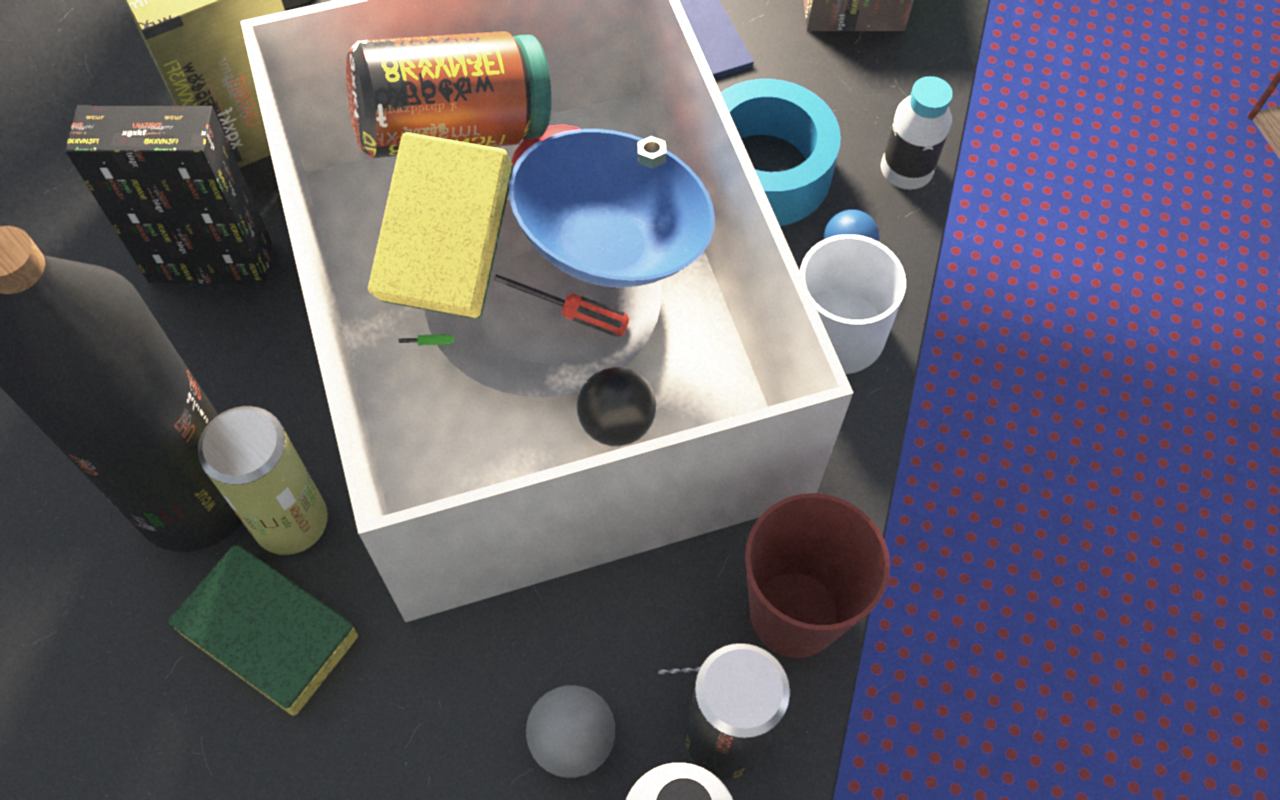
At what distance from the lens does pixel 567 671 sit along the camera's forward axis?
0.837 metres

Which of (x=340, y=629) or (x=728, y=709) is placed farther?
(x=340, y=629)

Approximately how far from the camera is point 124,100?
41.46 inches

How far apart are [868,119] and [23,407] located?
0.693 m

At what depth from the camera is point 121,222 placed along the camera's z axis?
0.898m

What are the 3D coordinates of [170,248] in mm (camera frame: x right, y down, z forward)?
(-351, -113, 928)

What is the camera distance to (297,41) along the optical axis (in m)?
0.894

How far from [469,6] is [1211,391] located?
139.6 cm

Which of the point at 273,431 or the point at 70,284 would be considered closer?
the point at 70,284

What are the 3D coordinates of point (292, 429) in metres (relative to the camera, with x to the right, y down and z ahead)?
(-0.256, 0.022, 0.916)

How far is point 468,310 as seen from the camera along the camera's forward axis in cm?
80.8

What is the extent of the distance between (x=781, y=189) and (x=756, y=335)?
133mm

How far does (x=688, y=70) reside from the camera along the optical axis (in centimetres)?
88.7

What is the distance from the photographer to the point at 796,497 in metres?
0.778

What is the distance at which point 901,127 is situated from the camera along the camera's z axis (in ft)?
3.179

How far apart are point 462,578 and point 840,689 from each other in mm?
263

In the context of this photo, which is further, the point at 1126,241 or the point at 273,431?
the point at 1126,241
